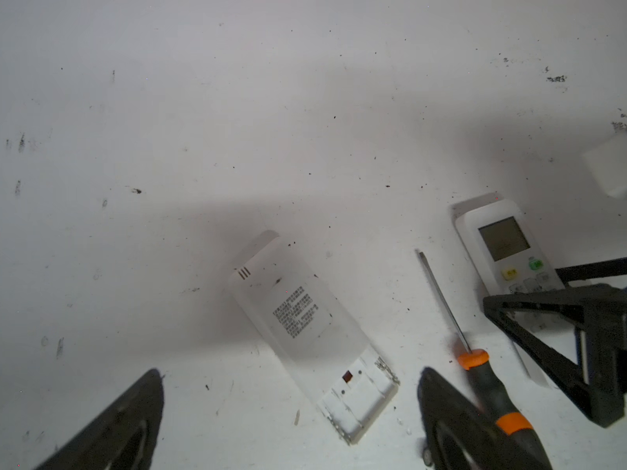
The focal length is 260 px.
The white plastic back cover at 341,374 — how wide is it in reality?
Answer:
About 0.05 meters
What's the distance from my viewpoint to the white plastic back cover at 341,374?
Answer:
About 0.17 meters
